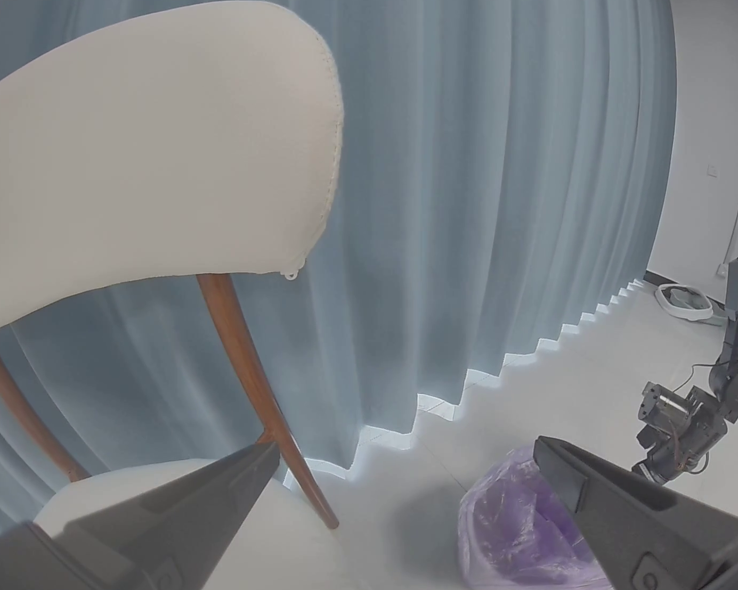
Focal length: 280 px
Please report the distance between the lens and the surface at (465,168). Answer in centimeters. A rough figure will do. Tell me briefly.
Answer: In camera coordinates, the surface at (465,168) has a depth of 54 centimeters.
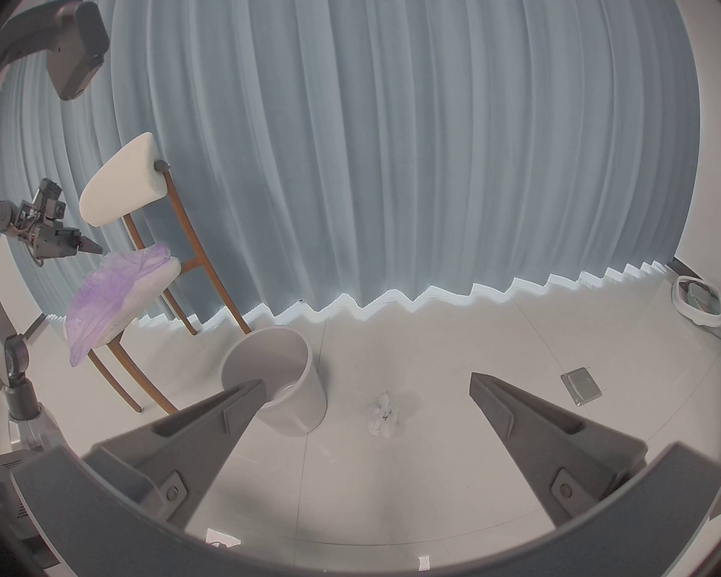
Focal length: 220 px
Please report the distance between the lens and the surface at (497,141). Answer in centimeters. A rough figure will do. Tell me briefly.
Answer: In camera coordinates, the surface at (497,141) has a depth of 55 centimeters.
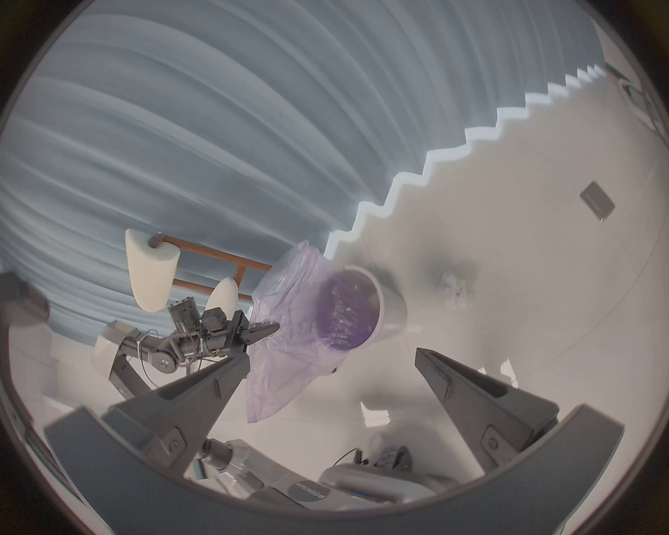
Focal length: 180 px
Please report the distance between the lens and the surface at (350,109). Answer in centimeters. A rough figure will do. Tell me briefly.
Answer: In camera coordinates, the surface at (350,109) has a depth of 46 centimeters.
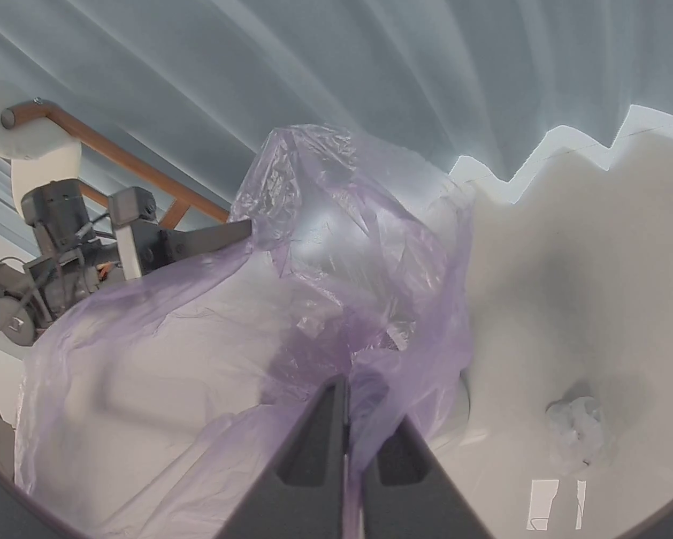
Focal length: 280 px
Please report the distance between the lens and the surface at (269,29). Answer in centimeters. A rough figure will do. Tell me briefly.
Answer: In camera coordinates, the surface at (269,29) has a depth of 32 centimeters.
